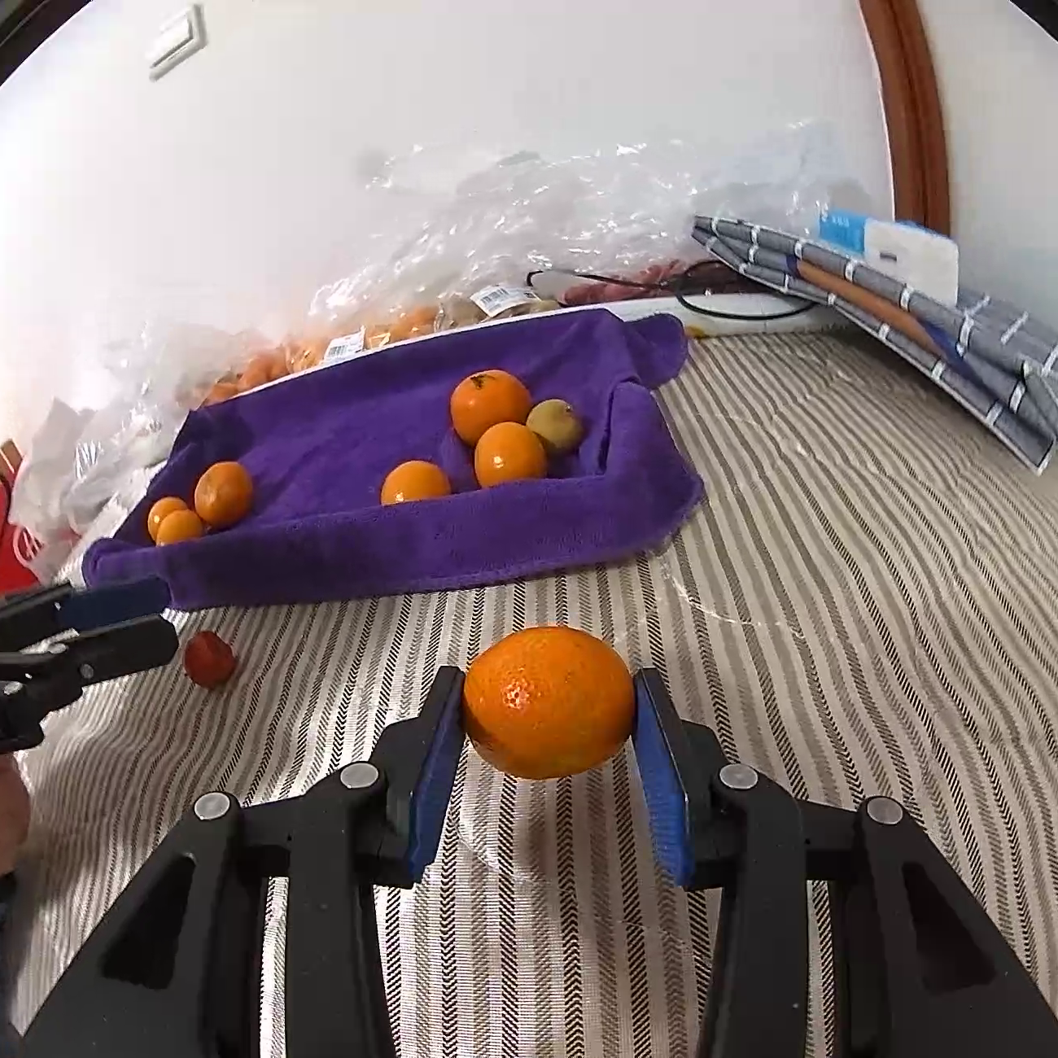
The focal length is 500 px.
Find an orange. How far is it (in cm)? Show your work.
Position in the image: (549, 696)
Edge pixels: (464, 702), (634, 702)
Apparent span = 634 - 464 = 170 px
True span ≈ 3.7 cm
Depth = focal length × true span / apparent span = 500 × 3.7 / 170 = 10.9 cm
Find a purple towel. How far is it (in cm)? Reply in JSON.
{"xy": [319, 439], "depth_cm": 32.9}
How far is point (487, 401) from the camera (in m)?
0.242
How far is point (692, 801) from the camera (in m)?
0.072
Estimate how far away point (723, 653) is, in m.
0.153
